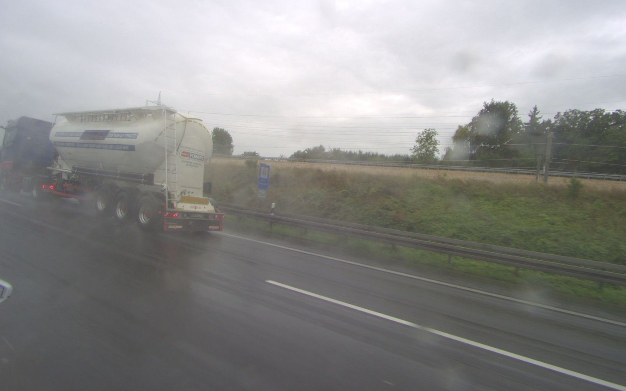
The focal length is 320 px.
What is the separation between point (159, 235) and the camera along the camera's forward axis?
9180 mm

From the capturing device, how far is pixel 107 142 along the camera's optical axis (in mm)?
11041

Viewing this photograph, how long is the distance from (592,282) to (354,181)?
1287 cm

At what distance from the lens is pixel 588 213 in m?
13.7

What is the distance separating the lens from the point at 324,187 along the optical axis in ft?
68.8

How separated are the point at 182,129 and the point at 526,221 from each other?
13.9 metres

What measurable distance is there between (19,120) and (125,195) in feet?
34.5

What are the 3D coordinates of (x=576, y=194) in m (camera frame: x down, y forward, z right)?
(-0.44, 14.79, 12.06)

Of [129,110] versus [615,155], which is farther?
[615,155]

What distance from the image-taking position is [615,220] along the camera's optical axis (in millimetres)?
12864

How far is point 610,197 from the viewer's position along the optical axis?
570 inches

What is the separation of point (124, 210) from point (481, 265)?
38.6ft

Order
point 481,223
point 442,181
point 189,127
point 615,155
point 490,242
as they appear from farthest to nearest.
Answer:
point 615,155
point 442,181
point 481,223
point 490,242
point 189,127

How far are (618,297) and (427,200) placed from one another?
9.00m

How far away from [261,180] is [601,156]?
76531mm

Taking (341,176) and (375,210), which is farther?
(341,176)

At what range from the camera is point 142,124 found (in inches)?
406

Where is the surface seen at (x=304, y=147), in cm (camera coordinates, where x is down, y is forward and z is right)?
(-281, 1658, -51)

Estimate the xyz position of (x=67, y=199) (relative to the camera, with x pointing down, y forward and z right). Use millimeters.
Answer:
(-173, 13370, -10237)

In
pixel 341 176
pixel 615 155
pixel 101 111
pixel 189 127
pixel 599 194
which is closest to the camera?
pixel 189 127

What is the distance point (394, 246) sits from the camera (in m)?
12.2

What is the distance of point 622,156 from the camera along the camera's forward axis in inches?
2370

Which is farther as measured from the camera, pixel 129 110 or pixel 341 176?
pixel 341 176
